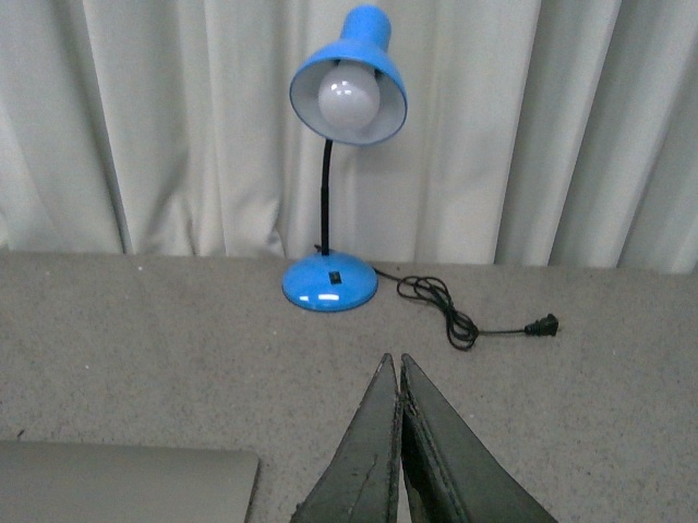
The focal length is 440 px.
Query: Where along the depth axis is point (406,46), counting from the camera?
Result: About 557mm.
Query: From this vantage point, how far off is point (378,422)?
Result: About 76mm.
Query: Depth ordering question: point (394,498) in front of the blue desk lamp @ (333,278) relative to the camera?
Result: Yes.
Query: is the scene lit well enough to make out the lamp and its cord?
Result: Yes, the lighting is fairly even and both are easy to see.
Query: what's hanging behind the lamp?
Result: a pale curtain
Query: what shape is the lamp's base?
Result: It's a round, low dome.
